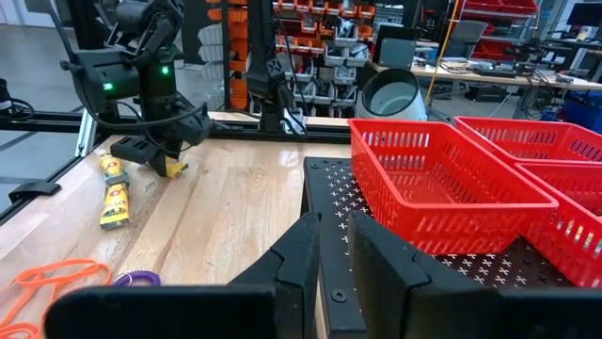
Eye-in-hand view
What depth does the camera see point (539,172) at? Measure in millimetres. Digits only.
258

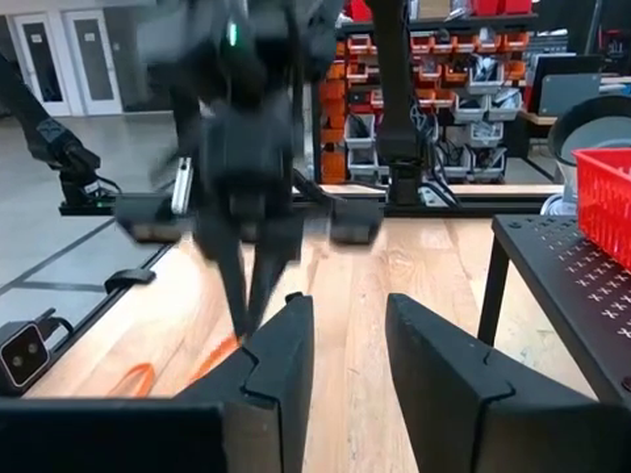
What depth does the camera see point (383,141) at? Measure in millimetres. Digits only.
681

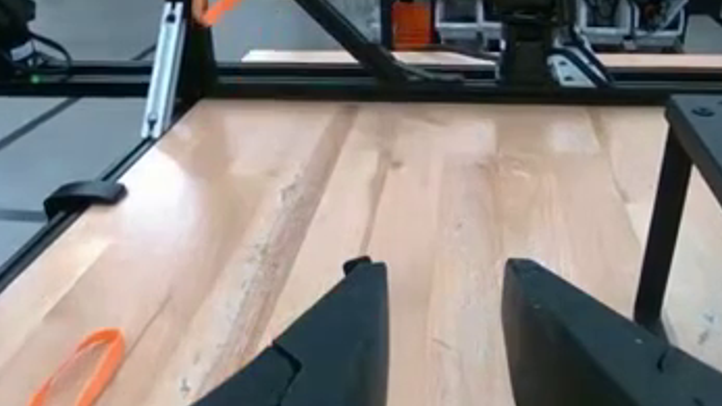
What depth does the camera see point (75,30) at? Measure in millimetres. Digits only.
3430

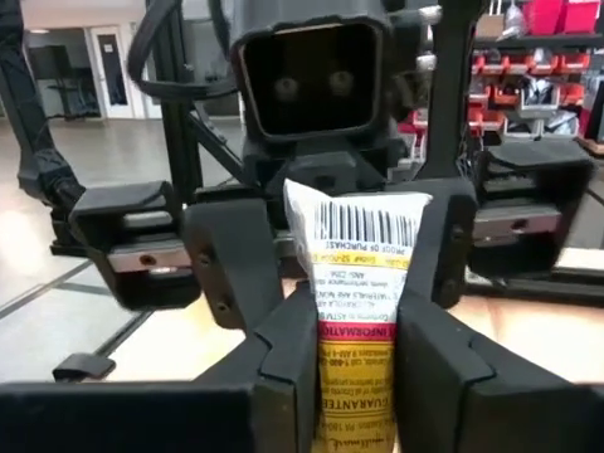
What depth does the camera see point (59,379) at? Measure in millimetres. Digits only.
426

